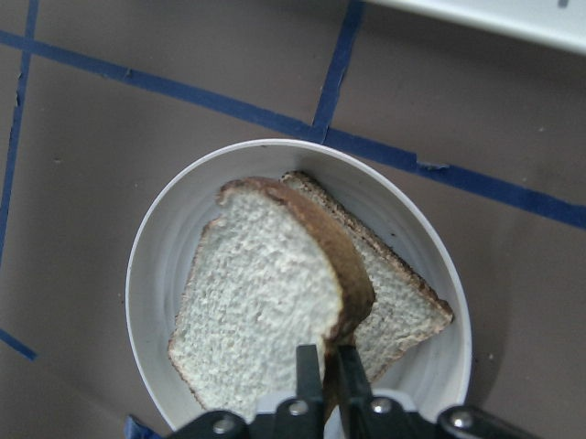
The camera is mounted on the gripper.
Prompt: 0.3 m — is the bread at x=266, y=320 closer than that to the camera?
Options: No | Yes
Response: Yes

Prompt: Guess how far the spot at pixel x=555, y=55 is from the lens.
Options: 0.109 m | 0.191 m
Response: 0.191 m

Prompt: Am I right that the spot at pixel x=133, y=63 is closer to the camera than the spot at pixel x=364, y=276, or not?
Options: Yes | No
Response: No

